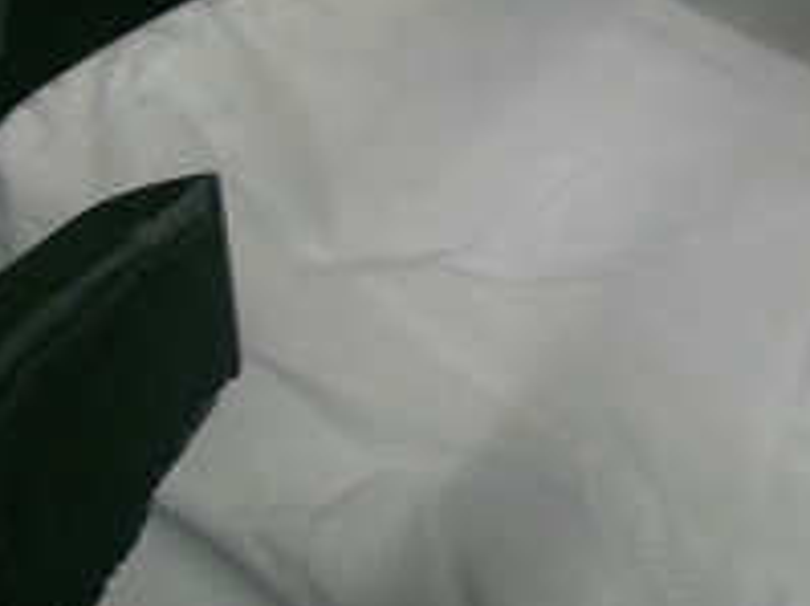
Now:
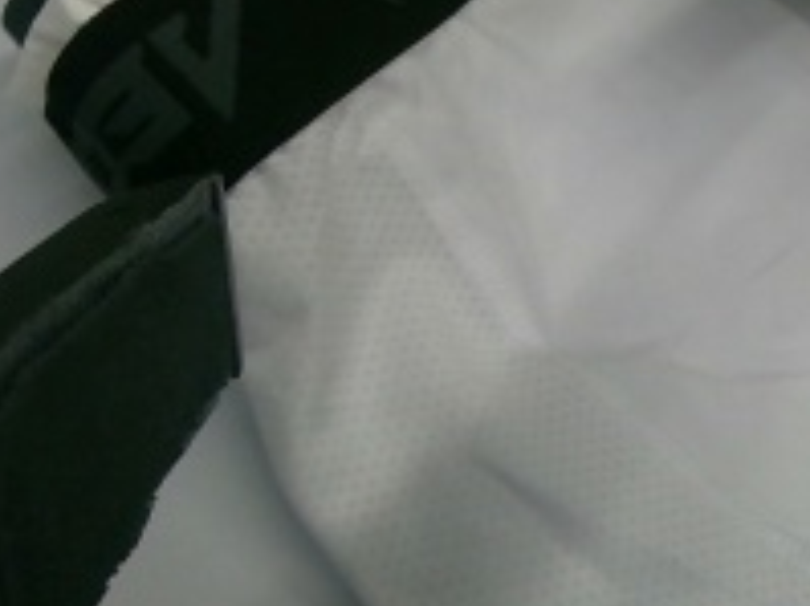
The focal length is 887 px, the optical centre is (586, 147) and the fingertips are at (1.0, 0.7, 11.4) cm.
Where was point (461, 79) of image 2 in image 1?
[255, 25]
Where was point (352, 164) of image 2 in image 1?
[128, 99]
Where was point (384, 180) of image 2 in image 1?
[163, 113]
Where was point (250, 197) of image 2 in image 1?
[21, 126]
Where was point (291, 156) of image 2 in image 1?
[60, 89]
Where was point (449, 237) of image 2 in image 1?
[232, 162]
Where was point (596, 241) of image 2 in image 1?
[390, 166]
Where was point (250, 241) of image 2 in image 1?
[20, 164]
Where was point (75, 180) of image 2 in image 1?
out of view
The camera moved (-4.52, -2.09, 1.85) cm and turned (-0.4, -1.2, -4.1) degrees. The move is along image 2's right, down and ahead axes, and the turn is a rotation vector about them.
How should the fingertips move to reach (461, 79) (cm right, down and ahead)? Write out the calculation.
Same point in image 1: (255, 25)
Lens distortion: small
Without the rotation = (255, 25) rotated by (0.4, 1.2, 4.1) degrees = (285, -3)
Shift in x = 285 - 461 = -176 px
Pixels from centre = 285 - 586 = -301 px
Depth = (focal length · move right - pixels from centre · move ahead) / shift = (887 · (-4.52) - (-301) · 1.85) / (-176) = (-4009.24 - (-556.85)) / (-176) = -3452.39 / (-176) = 19.6 cm
Right of the camera = (x - centre x) · depth / focal length = (461 - 586) · 19.6 / 887 = -2.8 cm
Down from the camera = (y - centre y) · depth / focal length = (79 - 147) · 19.6 / 887 = -1.5 cm
Offset = (right, down, depth) - fingertips = (-2.8, -1.5, 19.6) - (1.0, 0.7, 11.4) = (-3.8, -2.2, 8.2) cm
If I closed now, would that point be between the fingertips? no
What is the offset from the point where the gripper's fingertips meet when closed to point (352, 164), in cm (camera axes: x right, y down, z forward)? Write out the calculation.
Same point in image 1: (128, 99)
Lens distortion: small
Without the rotation = (128, 99) rotated by (0.4, 1.2, 4.1) degrees = (156, 62)
Shift in x = 156 - 352 = -196 px
Pixels from centre = 156 - 586 = -430 px
Depth = (focal length · move right - pixels from centre · move ahead) / shift = (887 · (-4.52) - (-430) · 1.85) / (-196) = (-4009.24 - (-795.5)) / (-196) = -3213.74 / (-196) = 16.4 cm
Right of the camera = (x - centre x) · depth / focal length = (352 - 586) · 16.4 / 887 = -4.3 cm
Down from the camera = (y - centre y) · depth / focal length = (164 - 147) · 16.4 / 887 = 0.3 cm
Offset = (right, down, depth) - fingertips = (-4.3, 0.3, 16.4) - (1.0, 0.7, 11.4) = (-5.3, -0.4, 5.0) cm
If I closed now, would that point be between the fingertips? no
